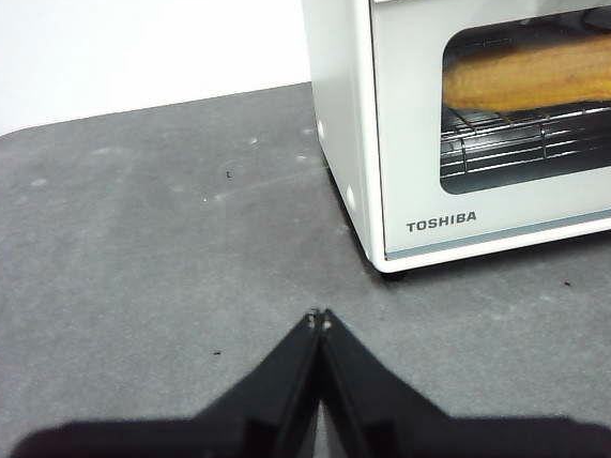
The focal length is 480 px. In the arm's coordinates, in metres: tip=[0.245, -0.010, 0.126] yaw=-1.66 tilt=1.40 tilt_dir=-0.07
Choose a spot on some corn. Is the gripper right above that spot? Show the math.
Corn: at (605, 66)
Going straight down, the gripper lands: below the image
Offset right in the image ≈ 0.150 m
Offset up in the image ≈ 0.171 m
Image right, in the arm's axes = (cos(yaw), sin(yaw)) = (cos(-1.66), sin(-1.66)) = (-0.089, -0.996)
Image up, in the arm's axes = (-sin(yaw), cos(yaw)) = (0.996, -0.089)
Move = offset right × image right + offset up × image up = 0.150 × (-0.089, -0.996) + 0.171 × (0.996, -0.089) = (0.157, -0.165) m
Goal = tip + move = (0.245, -0.010) + (0.157, -0.165) = (0.402, -0.175) m
Length of the move = √(0.157² + (-0.165)²) = 0.228 m
Lined up (within 0.02 m)? 0.228 ≥ 0.02, so no
